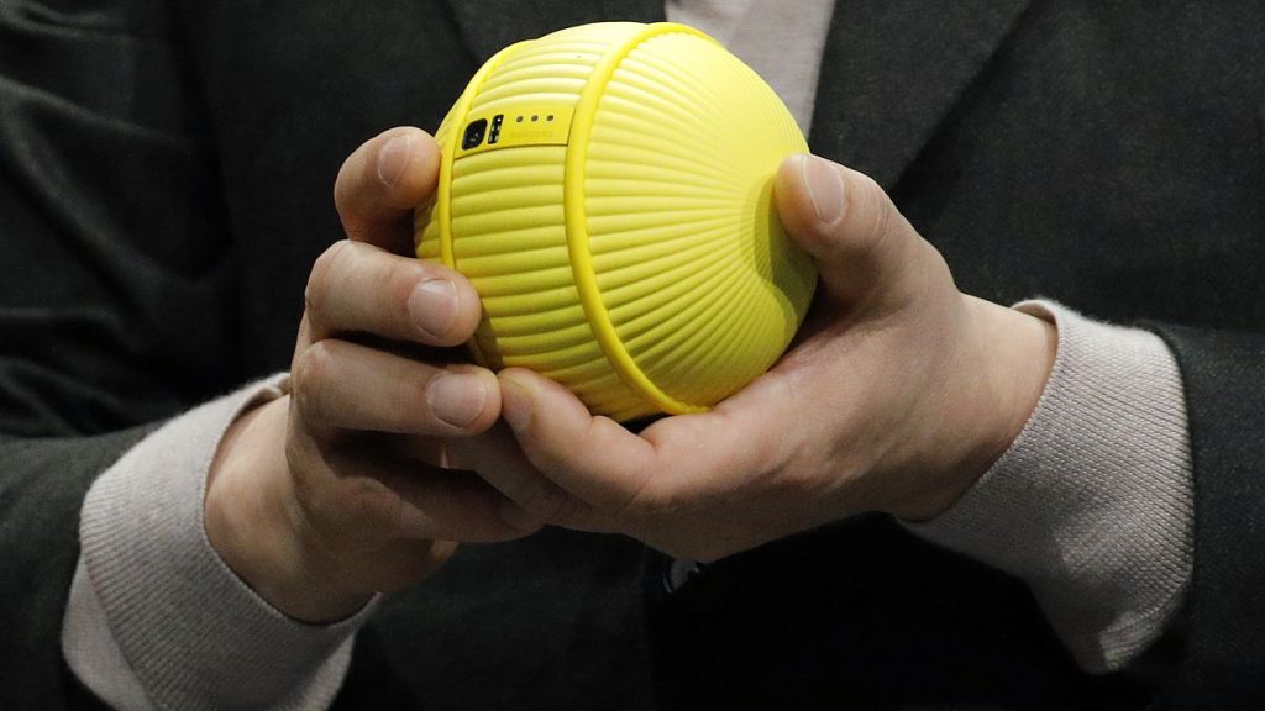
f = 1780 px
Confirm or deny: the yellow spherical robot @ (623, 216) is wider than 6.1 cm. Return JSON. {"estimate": true}
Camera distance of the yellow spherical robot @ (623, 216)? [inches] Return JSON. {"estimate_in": 18.1}
